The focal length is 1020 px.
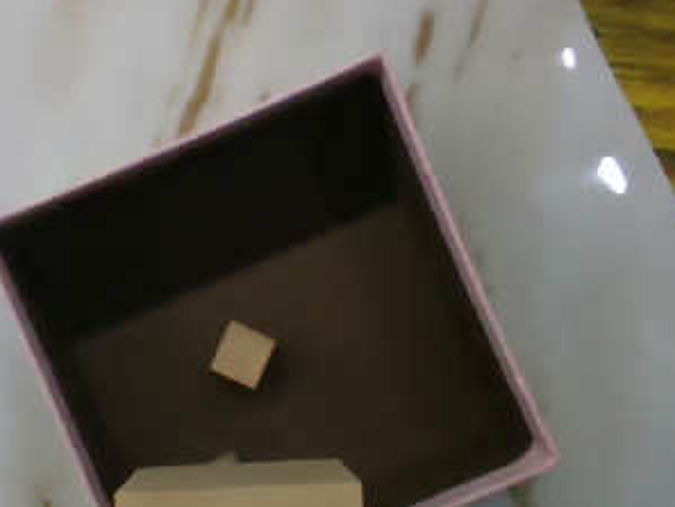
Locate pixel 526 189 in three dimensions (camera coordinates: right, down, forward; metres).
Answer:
(0.073, -0.025, 0.408)

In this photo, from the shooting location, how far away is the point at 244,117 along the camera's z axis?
0.329 m

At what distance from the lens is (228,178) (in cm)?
39.5

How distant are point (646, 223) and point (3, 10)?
26.3cm

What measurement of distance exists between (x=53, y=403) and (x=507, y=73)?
8.44 inches

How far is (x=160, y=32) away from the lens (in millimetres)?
398

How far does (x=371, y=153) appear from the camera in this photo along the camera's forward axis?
1.311 feet

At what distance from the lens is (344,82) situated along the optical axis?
0.340 metres

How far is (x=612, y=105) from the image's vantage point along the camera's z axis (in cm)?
41.2

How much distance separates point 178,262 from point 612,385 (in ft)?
0.575

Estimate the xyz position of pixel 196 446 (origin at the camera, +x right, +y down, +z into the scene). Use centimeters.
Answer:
(-5.4, 7.5, 39.1)

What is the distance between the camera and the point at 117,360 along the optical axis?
38.9cm

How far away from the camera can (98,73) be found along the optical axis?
395mm

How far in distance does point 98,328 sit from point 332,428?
0.098m

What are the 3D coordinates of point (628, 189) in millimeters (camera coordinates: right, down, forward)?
(113, -25, 412)

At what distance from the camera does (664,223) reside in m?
0.412

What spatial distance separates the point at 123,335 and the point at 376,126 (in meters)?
0.124

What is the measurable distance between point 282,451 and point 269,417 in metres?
0.014
